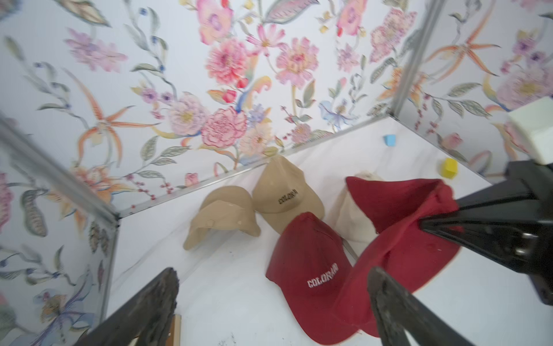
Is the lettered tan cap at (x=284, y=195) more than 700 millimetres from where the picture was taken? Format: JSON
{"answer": false}

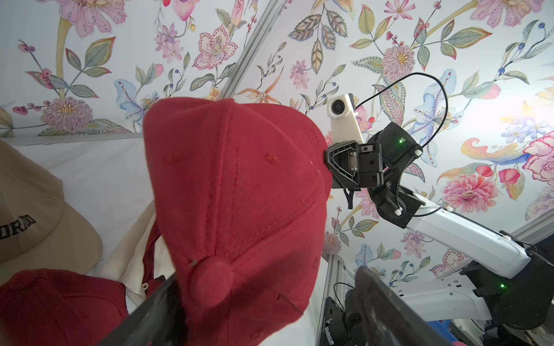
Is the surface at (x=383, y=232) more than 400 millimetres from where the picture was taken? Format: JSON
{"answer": true}

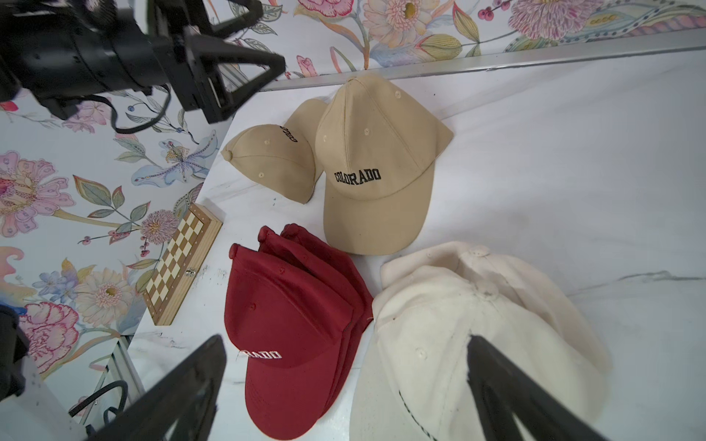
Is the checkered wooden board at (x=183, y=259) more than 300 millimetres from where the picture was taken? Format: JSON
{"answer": true}

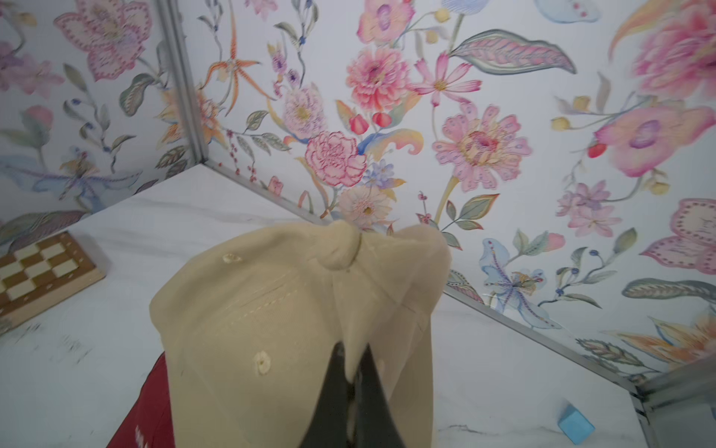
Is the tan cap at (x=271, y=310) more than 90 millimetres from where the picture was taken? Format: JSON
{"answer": true}

